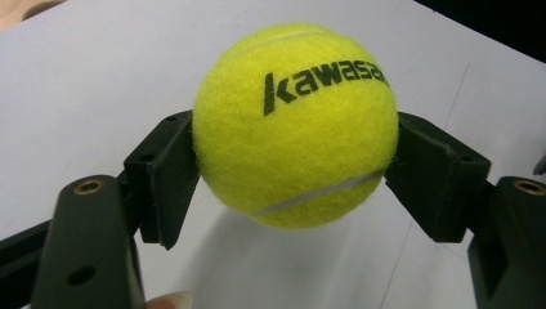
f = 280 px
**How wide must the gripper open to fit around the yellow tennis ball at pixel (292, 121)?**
2.4 inches

